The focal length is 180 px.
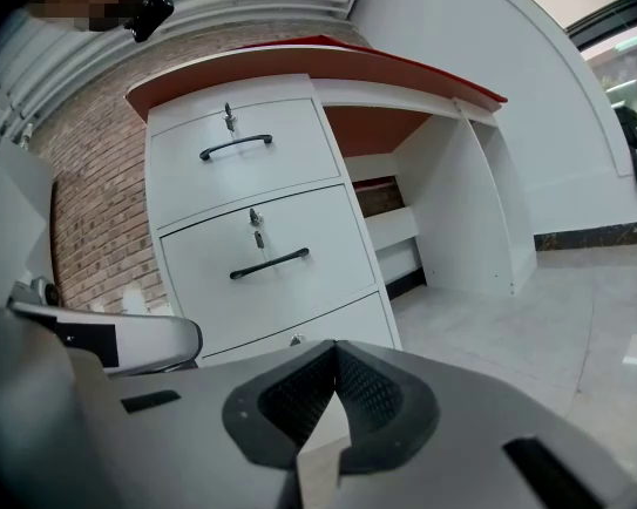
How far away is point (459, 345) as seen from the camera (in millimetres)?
376

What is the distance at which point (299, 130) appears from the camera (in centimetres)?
26.8

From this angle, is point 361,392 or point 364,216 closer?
point 361,392

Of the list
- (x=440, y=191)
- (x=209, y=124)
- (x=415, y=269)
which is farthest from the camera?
(x=415, y=269)

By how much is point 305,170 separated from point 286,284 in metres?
0.178

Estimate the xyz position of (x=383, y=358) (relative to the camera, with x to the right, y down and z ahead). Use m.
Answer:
(0.030, 0.050, 0.075)

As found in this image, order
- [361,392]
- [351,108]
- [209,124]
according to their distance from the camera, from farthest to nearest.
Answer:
[351,108]
[209,124]
[361,392]

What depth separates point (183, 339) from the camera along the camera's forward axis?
78mm

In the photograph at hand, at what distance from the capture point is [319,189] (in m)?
0.270

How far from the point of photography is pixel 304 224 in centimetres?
26.3

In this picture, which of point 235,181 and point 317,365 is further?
point 235,181

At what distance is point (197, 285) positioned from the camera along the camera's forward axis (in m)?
0.228

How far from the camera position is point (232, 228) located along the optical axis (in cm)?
24.2

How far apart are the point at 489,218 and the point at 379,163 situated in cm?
54.4

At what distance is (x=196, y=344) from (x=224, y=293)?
167 millimetres

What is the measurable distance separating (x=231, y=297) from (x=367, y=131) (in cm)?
65.0

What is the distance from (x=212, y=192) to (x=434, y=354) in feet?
2.058

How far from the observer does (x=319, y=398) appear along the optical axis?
0.265 feet

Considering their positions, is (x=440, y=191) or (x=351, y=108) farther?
(x=440, y=191)

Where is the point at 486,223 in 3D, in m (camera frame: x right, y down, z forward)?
(0.566, -0.109, 0.447)

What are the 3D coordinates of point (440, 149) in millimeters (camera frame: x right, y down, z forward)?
(452, -403, 521)

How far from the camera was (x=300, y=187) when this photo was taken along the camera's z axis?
26.4cm

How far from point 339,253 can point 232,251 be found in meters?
0.157
